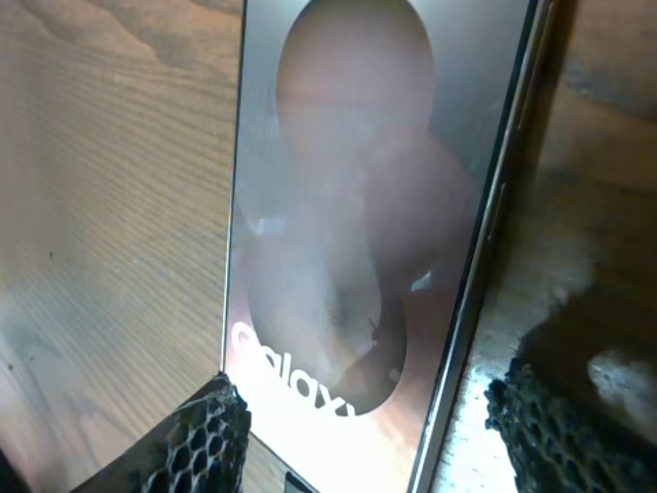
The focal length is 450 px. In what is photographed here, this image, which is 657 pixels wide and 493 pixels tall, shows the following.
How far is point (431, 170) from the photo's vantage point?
86 mm

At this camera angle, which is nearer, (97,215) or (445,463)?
(445,463)

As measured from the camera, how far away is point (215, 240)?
0.15 meters

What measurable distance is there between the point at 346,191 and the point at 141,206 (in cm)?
11.5

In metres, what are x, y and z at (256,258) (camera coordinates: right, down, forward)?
(-0.020, 0.003, 0.126)

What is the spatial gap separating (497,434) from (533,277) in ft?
0.13

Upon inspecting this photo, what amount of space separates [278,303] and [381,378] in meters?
0.04

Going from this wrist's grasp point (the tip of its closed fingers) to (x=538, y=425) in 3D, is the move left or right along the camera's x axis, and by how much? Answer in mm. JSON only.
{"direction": "right", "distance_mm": 28}

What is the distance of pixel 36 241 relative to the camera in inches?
10.75

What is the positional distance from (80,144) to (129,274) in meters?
0.06

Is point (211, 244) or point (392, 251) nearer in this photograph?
point (392, 251)

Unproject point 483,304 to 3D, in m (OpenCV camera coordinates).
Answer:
(0.034, 0.013, 0.094)

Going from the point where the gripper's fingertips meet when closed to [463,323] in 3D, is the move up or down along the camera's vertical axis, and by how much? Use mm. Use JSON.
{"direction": "up", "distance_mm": 18}

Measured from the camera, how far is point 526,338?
0.09 meters

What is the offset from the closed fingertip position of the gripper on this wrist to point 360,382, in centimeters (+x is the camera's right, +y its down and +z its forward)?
(0.1, -0.1, 1.5)

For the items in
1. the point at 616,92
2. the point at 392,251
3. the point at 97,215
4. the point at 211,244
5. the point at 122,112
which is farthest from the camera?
the point at 97,215

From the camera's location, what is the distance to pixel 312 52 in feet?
0.32

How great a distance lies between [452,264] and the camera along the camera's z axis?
87mm

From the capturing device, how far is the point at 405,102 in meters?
0.09

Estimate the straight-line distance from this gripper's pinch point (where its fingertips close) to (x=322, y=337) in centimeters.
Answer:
2.4

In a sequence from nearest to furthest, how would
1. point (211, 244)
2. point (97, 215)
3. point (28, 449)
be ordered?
point (211, 244) → point (97, 215) → point (28, 449)

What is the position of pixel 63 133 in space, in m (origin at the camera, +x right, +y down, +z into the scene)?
(-0.125, -0.054, 0.220)

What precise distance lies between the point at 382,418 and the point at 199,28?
125 millimetres

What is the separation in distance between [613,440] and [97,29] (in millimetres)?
214

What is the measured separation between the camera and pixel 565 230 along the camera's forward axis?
0.264 ft

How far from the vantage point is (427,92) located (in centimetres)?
8.3
